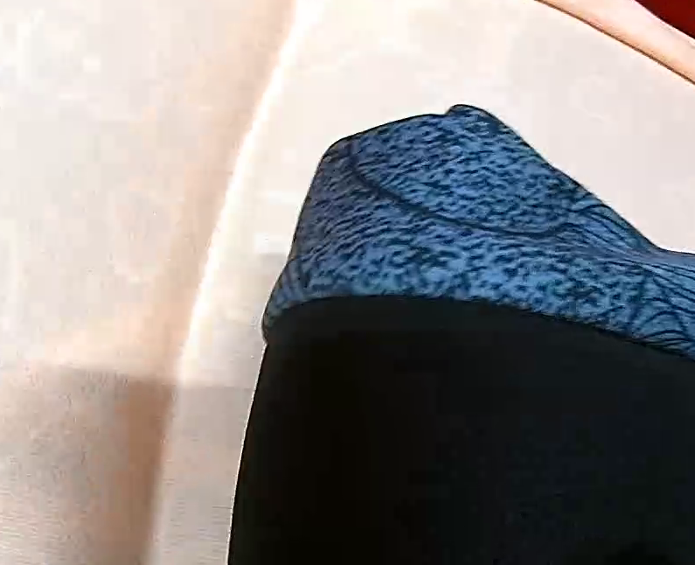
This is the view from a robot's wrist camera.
### Is the spot at column 538, row 557 in excess of 60 mm from the lens? Yes or no?
Yes.

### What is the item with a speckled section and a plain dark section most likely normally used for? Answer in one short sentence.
It looks like a piece of clothing, which is normally worn on the body.

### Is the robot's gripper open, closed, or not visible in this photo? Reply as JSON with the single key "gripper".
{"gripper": "not visible"}

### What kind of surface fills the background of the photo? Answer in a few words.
Pale, cream-peach surface, likely fabric

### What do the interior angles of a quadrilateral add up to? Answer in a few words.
360 degrees

